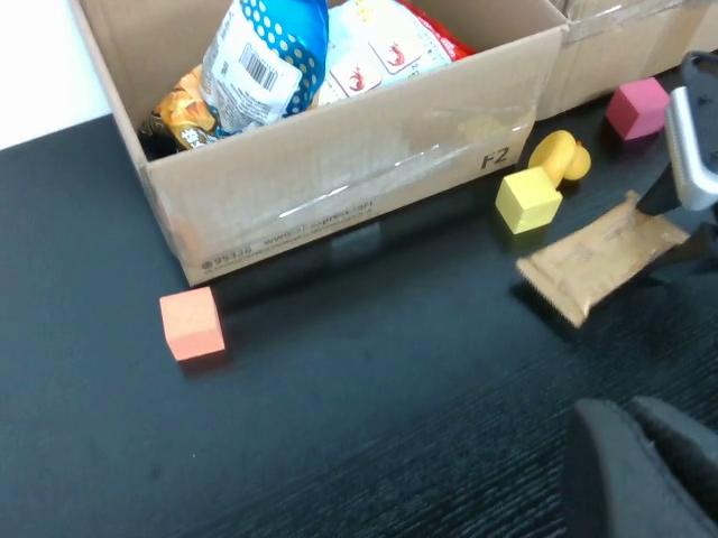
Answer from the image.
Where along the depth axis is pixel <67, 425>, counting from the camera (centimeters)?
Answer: 48.5
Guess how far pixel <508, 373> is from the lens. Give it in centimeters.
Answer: 51.0
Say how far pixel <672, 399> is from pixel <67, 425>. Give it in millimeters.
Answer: 437
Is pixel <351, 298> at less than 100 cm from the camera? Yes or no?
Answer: yes
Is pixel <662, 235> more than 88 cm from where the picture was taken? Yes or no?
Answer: no
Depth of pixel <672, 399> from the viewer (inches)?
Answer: 19.7
